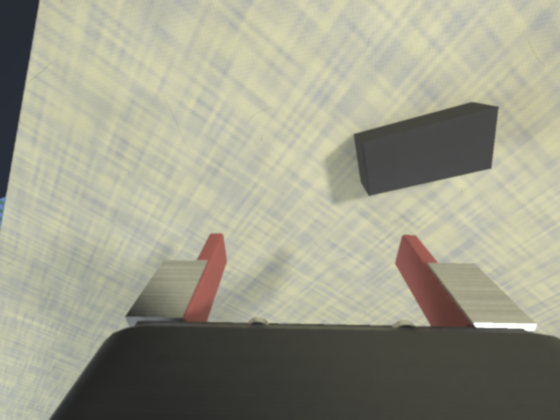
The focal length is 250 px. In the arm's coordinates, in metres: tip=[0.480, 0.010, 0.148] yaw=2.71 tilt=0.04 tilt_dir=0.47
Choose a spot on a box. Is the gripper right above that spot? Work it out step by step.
Box: pixel (427, 148)
Spot straight below the gripper: (305, 187)
Gap right in the image ≈ 0.061 m
Gap up in the image ≈ 0.032 m
Image right, in the arm's axes = (cos(yaw), sin(yaw)) = (cos(2.71), sin(2.71)) = (-0.908, 0.418)
Image up, in the arm's axes = (-sin(yaw), cos(yaw)) = (-0.418, -0.908)
Move = gap right × image right + gap up × image up = 0.061 × (-0.908, 0.418) + 0.032 × (-0.418, -0.908) = (-0.069, -0.004) m
New position = tip + move = (0.480, 0.010) + (-0.069, -0.004) = (0.411, 0.006) m
Length of the move = √((-0.069)² + (-0.004)²) = 0.069 m
Lined up (within 0.02 m)? 0.069 ≥ 0.02, so no
